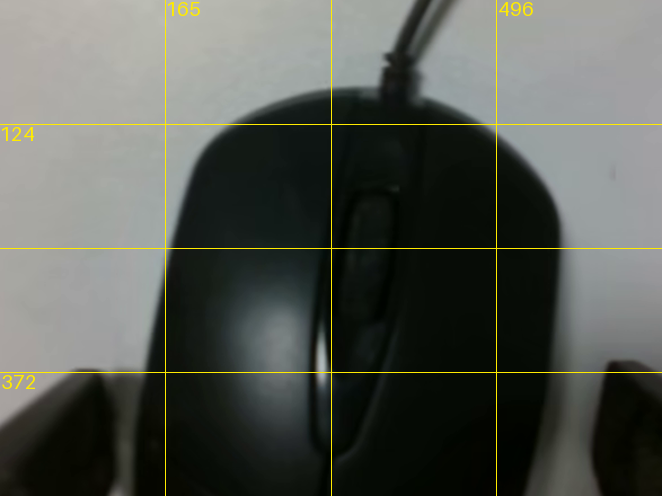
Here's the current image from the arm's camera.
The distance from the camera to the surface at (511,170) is 0.102 m.
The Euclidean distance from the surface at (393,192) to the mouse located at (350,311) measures 0.018 m.
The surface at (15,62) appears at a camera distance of 0.118 m.
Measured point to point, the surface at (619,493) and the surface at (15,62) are 0.122 m apart.
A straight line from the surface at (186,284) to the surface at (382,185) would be 0.031 m long.
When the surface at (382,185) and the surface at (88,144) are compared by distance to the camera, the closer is the surface at (382,185).
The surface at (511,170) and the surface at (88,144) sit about 0.071 m from each other.
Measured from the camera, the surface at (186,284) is 0.097 m away.
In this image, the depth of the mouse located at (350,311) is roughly 0.094 m.
